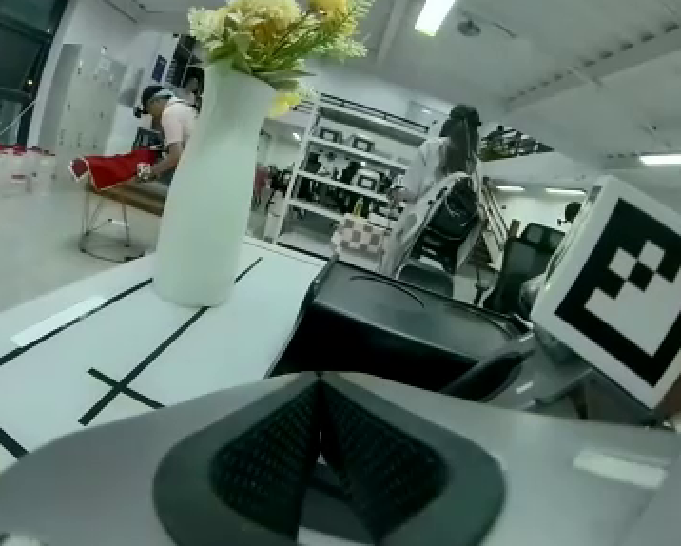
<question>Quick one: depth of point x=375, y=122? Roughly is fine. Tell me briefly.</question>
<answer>From where the picture was taken, point x=375, y=122 is about 10 ft away.</answer>
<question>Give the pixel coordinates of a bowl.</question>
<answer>I don't see the bowl anywhere in the frame.</answer>
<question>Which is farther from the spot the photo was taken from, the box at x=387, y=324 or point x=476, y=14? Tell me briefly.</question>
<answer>Of the box at x=387, y=324 and point x=476, y=14, the more distant from the viewpoint is point x=476, y=14.</answer>
